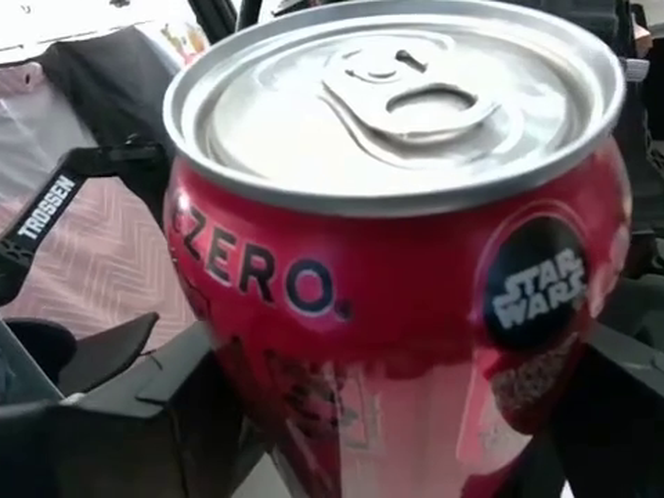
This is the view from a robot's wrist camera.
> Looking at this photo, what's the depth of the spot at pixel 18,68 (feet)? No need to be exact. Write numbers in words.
eight feet
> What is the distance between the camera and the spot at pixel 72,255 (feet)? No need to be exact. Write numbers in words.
seven feet
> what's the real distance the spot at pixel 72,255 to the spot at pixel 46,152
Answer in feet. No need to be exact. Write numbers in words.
two feet
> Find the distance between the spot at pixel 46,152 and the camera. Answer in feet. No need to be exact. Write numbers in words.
eight feet
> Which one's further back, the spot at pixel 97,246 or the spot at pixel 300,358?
the spot at pixel 97,246
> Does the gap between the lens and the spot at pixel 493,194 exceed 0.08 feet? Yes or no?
yes
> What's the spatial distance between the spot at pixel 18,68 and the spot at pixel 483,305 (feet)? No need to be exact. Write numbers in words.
ten feet
